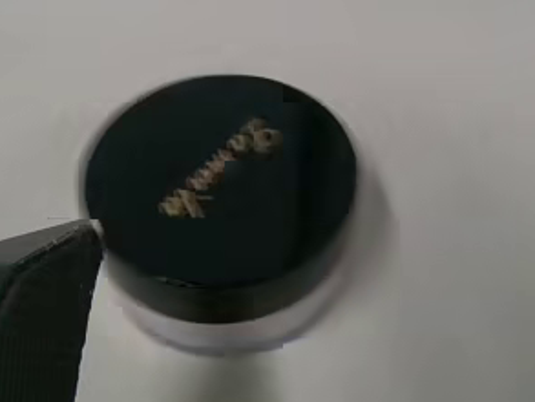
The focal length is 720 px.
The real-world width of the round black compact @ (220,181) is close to 4.9 cm.
